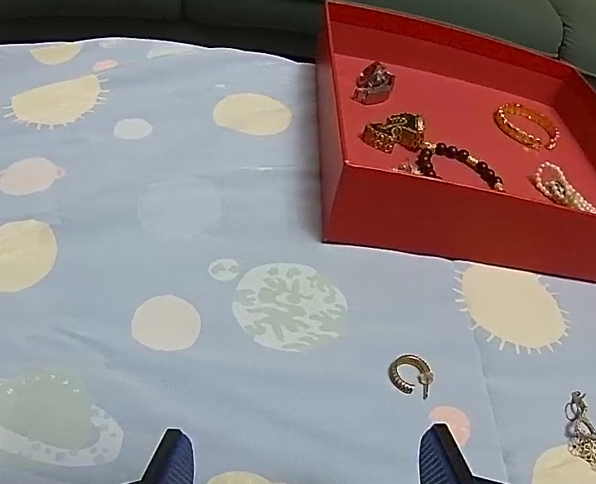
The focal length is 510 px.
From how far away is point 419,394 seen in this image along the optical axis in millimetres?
206

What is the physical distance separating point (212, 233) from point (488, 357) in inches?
5.74

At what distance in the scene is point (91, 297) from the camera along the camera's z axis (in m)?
0.213

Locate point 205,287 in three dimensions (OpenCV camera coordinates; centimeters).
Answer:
(-4.1, 2.0, 22.7)

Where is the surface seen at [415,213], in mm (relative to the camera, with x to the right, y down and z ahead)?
(56, -14, 244)

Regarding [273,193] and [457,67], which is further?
[457,67]

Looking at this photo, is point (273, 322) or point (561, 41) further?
point (561, 41)

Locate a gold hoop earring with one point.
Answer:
(406, 373)

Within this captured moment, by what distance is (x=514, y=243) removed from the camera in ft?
0.836

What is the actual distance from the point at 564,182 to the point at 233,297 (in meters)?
0.243

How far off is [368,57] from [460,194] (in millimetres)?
238

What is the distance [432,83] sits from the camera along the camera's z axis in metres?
0.419

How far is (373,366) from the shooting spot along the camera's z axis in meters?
0.212

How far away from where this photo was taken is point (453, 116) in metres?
0.384

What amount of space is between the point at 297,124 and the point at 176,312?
0.550 feet

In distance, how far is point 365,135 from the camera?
32.9cm

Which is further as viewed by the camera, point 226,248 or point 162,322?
point 226,248

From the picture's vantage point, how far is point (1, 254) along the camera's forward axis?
0.221m
